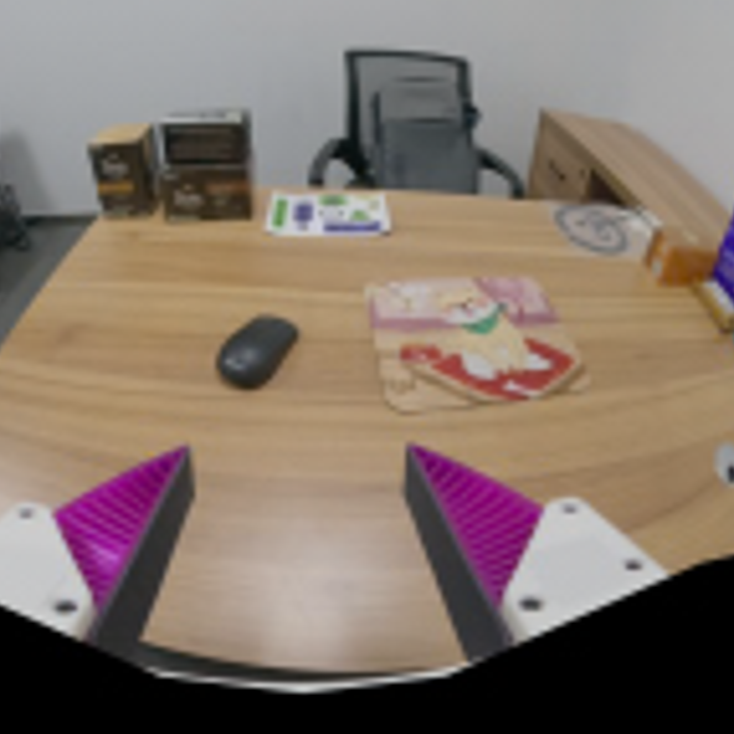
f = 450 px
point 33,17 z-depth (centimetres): 106.8
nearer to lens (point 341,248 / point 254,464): point 254,464
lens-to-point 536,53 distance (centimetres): 141.3
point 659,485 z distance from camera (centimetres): 40.6
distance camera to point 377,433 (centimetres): 44.1
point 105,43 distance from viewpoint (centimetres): 125.9
